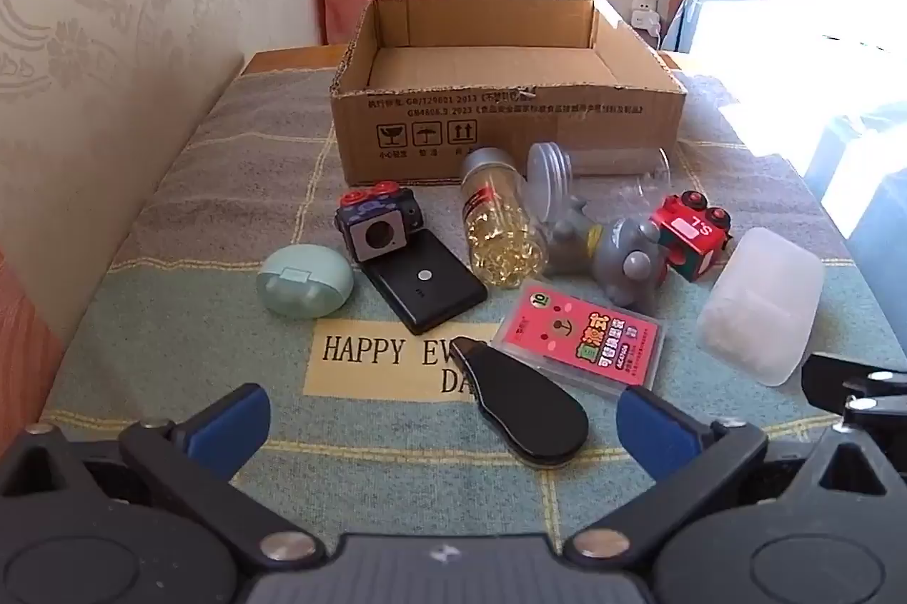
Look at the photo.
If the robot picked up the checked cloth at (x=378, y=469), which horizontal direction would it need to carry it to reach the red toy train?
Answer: right
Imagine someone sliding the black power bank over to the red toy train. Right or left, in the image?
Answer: right
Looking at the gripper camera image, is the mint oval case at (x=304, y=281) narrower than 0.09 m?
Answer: yes
